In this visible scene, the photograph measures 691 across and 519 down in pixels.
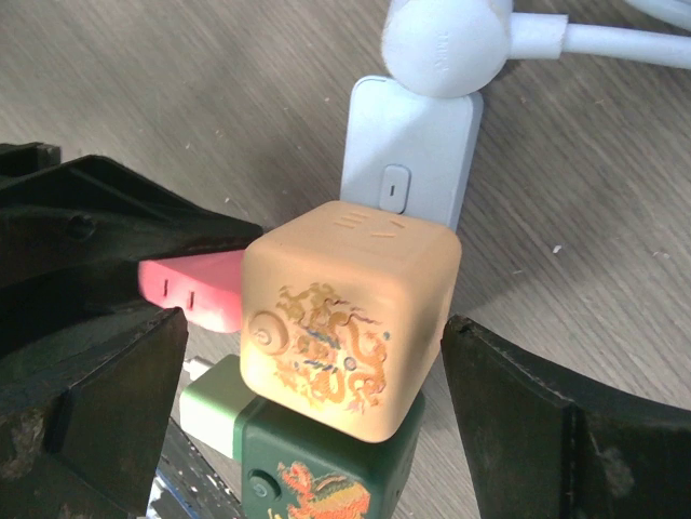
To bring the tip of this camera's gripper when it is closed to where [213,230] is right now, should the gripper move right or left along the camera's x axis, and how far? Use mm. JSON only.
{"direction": "left", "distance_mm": 41}

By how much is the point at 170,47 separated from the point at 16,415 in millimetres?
204

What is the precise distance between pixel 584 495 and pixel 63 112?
31.5 cm

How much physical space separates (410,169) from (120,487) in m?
0.129

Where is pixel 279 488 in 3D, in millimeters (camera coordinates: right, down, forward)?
(-25, 84, 170)

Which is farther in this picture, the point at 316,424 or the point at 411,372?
the point at 316,424

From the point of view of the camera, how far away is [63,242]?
140 millimetres

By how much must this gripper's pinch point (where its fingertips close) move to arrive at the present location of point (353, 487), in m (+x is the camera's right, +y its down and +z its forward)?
(0.013, 0.055, 0.004)

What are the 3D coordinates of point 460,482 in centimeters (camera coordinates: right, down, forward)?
(6.0, 11.6, 24.4)

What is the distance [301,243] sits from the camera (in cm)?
13.6

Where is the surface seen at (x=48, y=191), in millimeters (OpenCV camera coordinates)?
(-100, -23, 151)

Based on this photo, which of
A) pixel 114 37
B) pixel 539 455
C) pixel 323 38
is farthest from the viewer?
pixel 114 37

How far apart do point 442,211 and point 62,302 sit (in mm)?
141

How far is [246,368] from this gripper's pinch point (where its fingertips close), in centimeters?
2.8

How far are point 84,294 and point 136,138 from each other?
0.118 m

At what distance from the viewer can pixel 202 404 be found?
20.3 centimetres

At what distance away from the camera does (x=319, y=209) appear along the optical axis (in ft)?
0.548

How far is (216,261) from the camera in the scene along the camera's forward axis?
0.572 feet

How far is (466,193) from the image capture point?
189 mm

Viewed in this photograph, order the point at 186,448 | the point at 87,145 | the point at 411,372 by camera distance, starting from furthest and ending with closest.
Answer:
the point at 186,448
the point at 87,145
the point at 411,372

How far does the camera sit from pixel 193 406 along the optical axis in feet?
0.672

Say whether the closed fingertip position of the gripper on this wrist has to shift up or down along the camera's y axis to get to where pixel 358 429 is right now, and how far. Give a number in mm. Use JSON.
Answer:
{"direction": "down", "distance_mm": 32}

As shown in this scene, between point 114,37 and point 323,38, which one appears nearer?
point 323,38

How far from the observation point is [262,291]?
139mm

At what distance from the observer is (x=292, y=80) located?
203 mm

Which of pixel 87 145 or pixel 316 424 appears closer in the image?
pixel 316 424

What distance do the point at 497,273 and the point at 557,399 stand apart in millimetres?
121
